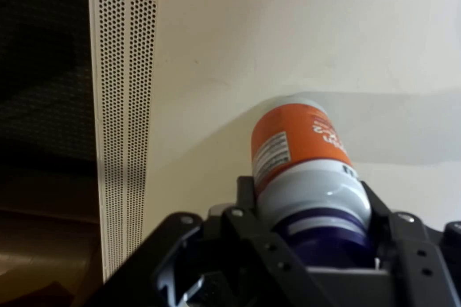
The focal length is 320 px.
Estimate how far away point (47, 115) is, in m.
1.12
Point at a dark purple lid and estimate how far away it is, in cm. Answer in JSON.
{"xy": [333, 241], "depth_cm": 11.7}
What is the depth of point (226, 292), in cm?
26.8
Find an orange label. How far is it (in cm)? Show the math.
Position in the image: (307, 132)
Edge pixels: (251, 155), (334, 129)
Apparent span = √((334 - 251)² + (155 - 129)²) = 87 px
Real span ≈ 4.6 cm
Depth = focal length · real span / apparent span = 320 · 4.6 / 87 = 16.9 cm
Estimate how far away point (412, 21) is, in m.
0.17
